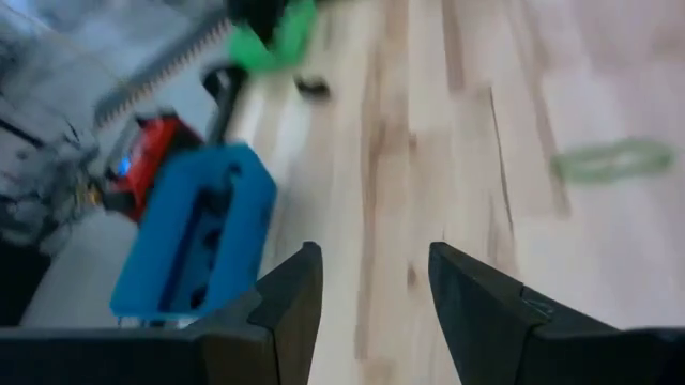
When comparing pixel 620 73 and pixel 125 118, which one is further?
pixel 125 118

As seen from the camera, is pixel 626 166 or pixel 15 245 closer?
pixel 626 166

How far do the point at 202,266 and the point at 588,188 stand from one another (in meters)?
0.39

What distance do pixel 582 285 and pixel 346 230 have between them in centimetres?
19.7

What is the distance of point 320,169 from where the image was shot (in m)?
0.40

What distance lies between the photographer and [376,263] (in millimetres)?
313

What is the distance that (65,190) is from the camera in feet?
8.19

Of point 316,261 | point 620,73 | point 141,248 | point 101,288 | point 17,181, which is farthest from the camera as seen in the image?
point 17,181

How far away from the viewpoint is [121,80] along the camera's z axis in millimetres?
3083

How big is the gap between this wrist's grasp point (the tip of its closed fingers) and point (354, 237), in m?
0.23

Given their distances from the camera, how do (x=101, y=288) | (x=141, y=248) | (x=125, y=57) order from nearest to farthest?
1. (x=141, y=248)
2. (x=101, y=288)
3. (x=125, y=57)

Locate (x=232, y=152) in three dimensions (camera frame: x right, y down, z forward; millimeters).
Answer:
(-124, -48, 382)

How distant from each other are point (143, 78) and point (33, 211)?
4.285 feet

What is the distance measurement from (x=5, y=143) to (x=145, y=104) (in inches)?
58.08

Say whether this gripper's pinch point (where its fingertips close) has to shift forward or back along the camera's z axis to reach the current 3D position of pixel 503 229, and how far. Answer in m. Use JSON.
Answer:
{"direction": "forward", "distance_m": 0.172}

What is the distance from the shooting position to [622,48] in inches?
12.39

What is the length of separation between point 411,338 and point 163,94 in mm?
2884

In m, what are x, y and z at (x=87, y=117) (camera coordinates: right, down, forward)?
(-2.256, -0.689, 2.998)

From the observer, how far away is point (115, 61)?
11.132 ft

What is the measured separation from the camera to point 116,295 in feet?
1.10

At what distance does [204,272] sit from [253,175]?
12.7 cm

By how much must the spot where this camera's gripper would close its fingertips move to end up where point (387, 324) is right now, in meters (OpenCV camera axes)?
(0.025, 0.086, 0.173)

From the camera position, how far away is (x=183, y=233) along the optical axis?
0.42 m

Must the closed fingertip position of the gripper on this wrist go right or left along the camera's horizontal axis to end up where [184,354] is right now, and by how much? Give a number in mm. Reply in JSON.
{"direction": "left", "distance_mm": 27}

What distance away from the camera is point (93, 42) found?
392.3cm

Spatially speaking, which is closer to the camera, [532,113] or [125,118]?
[532,113]

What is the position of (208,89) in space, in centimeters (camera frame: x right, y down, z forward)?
(-22.7, -17.7, 57.2)
